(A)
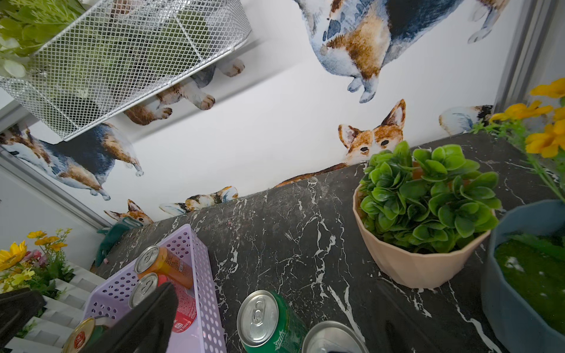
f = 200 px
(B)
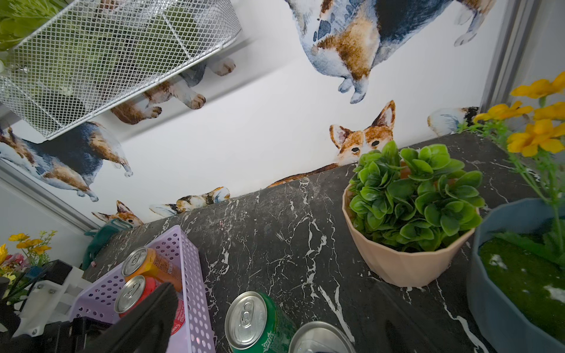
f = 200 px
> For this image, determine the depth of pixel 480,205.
The depth is 18.5 cm.
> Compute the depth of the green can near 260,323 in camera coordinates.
Depth: 22.4 cm.
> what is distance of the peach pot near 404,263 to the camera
That's 21.4 cm.
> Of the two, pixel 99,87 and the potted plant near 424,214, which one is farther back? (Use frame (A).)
The farther one is pixel 99,87.
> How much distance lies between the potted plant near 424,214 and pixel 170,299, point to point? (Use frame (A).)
The distance is about 23.6 cm.
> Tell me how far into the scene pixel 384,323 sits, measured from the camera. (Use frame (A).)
8.6 cm or so.
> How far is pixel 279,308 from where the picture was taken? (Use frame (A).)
Around 23.5 cm.
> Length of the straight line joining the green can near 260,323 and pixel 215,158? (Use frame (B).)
Roughly 40.7 cm in a straight line.
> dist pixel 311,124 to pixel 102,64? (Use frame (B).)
Roughly 38.7 cm.
